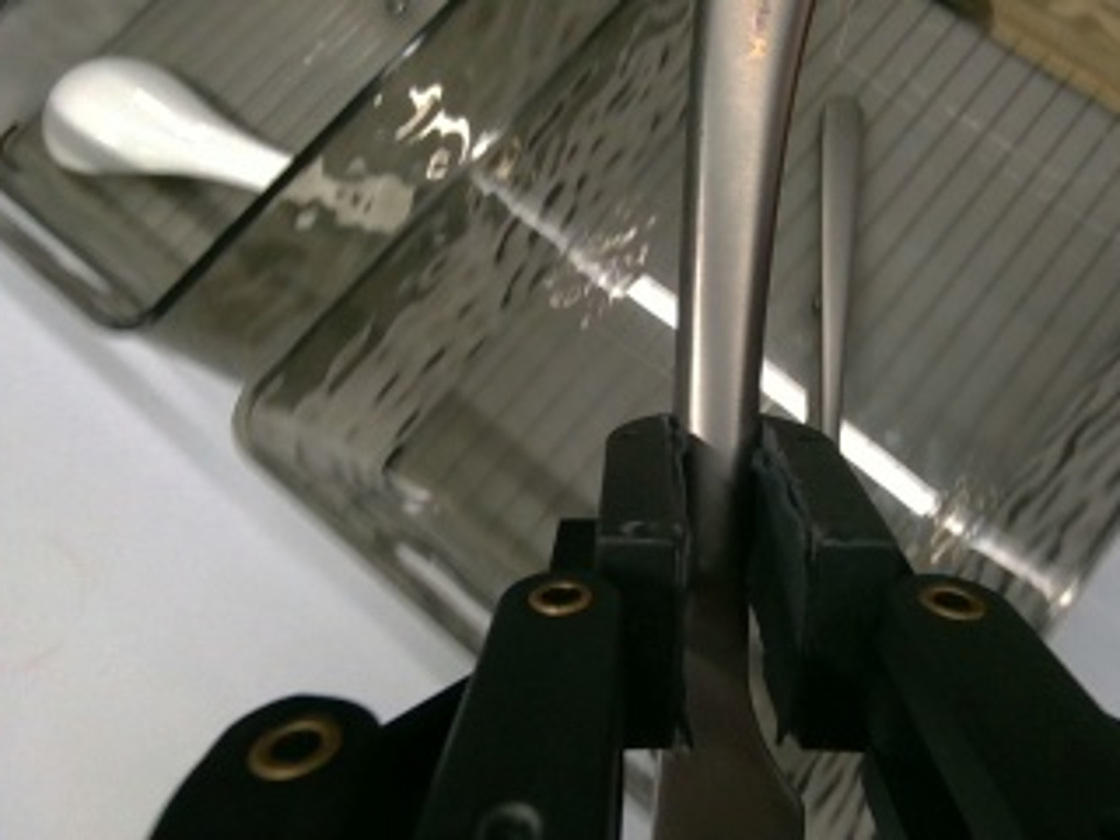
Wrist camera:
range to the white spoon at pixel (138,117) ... 0.24 metres.
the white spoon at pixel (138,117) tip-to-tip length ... 0.06 metres.
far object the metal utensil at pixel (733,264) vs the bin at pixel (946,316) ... The bin.
